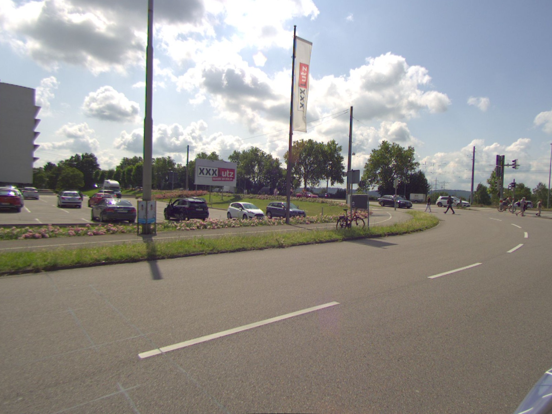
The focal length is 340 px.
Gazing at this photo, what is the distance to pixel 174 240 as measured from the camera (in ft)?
35.7

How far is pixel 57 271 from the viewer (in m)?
7.47

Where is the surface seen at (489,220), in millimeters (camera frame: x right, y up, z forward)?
(15577, -949, 24747)

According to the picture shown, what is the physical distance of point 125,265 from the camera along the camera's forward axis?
8214mm

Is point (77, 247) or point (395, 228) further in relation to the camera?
point (395, 228)

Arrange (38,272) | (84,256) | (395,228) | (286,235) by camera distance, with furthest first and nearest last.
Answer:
(395,228)
(286,235)
(84,256)
(38,272)

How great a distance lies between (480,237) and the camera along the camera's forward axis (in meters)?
15.0

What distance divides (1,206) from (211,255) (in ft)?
73.6

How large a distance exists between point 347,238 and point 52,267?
10.2 metres

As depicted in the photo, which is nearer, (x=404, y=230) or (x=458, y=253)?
(x=458, y=253)

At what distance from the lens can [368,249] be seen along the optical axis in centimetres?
1132

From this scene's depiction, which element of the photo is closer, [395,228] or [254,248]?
[254,248]

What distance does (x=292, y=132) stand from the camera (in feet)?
62.5

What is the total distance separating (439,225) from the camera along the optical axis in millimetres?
21096

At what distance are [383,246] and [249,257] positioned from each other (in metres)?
5.15

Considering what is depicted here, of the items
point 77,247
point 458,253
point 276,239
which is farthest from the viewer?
point 276,239

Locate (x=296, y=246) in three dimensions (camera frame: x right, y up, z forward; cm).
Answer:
(73, -132, 1179)

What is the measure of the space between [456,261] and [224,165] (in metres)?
53.8

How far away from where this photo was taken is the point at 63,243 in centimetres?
1060

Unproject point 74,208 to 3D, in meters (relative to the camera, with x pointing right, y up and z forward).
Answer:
(-18.60, -0.11, 31.87)

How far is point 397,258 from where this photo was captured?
9.49 meters

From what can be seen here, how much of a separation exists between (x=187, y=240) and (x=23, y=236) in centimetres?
569

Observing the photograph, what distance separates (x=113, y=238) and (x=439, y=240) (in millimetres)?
12380
